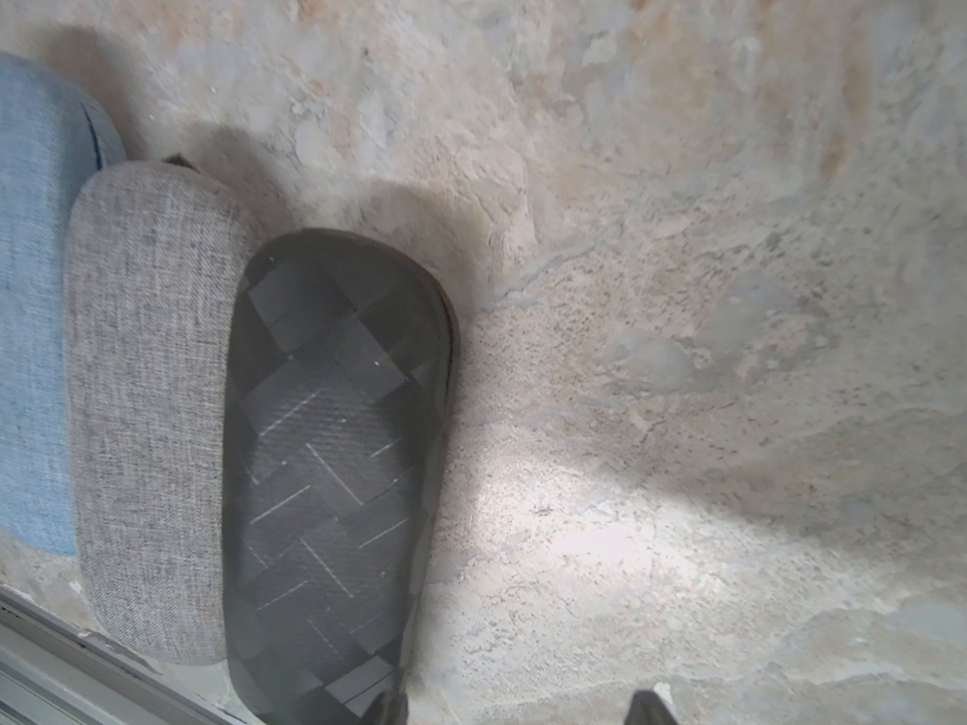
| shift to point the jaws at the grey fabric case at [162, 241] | 10.0 cm left, 6.6 cm up |
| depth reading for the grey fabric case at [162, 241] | 14.2 cm |
